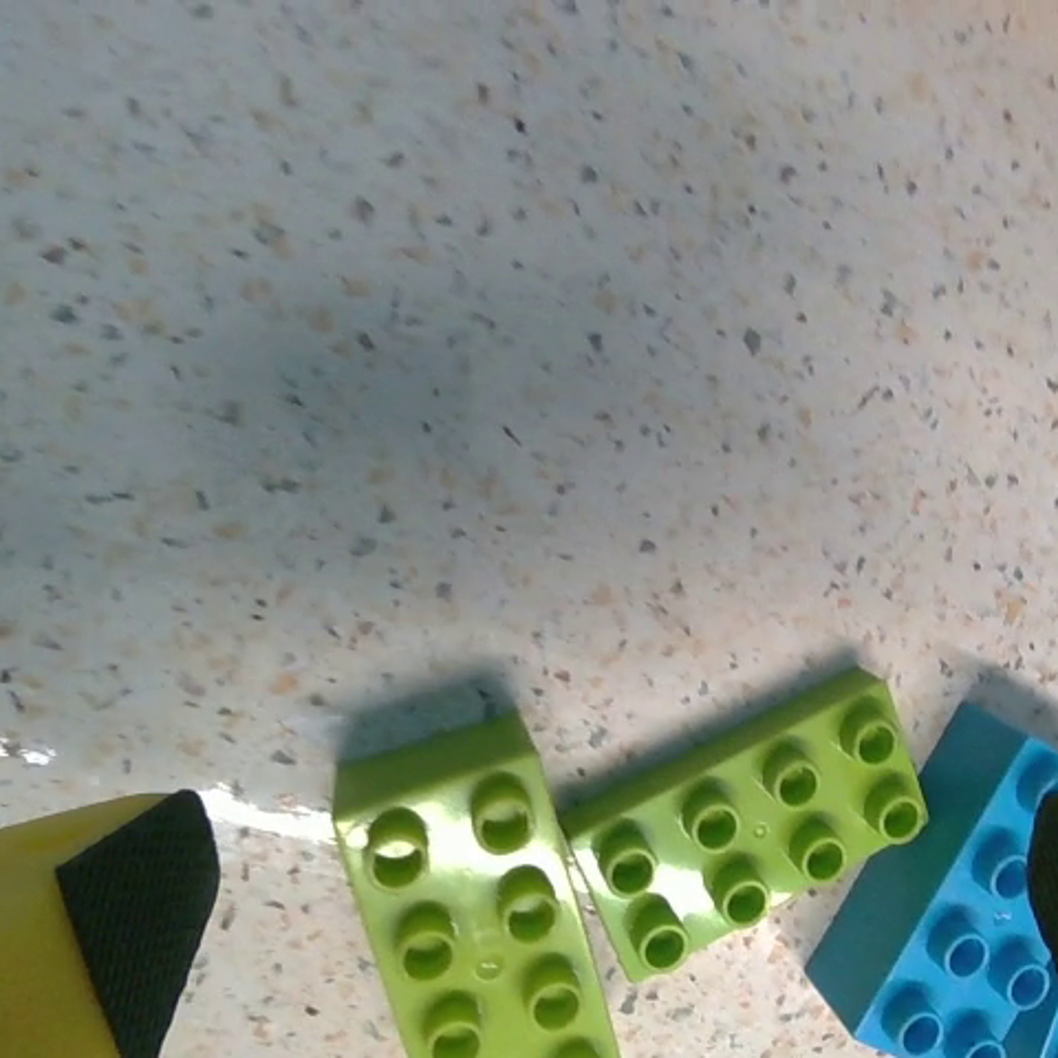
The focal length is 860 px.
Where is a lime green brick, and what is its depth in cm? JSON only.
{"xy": [691, 849], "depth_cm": 14.9}
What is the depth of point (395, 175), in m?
0.130
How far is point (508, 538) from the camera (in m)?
0.143
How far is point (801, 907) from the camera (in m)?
0.168
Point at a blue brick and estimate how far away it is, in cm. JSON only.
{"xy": [931, 959], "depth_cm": 15.4}
